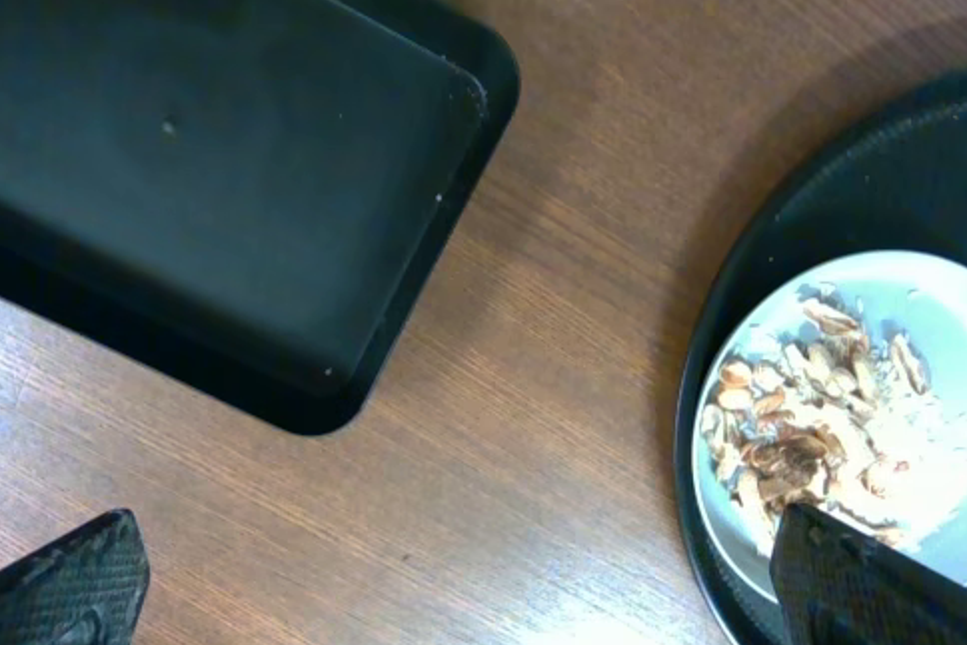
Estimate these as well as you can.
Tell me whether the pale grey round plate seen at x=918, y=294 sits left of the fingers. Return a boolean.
False
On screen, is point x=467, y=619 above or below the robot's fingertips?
Point x=467, y=619 appears below the robot's fingertips in the picture.
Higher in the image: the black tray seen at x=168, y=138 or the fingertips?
In the image, the black tray seen at x=168, y=138 appears higher than the fingertips.
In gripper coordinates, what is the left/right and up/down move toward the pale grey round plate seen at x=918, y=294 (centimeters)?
You'd move 22.7 centimeters right and 6.1 centimeters down.
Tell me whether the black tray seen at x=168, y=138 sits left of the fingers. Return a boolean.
True
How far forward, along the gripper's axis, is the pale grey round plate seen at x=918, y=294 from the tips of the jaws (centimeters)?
22.4 centimeters more.
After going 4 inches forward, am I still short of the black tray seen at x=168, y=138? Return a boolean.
True
